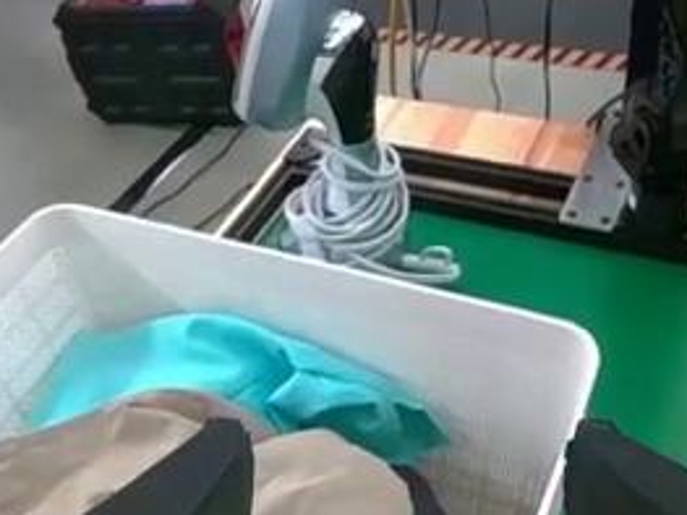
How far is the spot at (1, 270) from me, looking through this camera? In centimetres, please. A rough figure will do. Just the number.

53

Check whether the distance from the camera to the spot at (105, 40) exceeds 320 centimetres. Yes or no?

No.

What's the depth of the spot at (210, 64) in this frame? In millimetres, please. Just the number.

2462

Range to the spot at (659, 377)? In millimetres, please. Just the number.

667

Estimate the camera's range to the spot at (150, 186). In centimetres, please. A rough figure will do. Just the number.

243

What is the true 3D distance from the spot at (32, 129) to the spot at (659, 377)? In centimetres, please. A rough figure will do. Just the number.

248

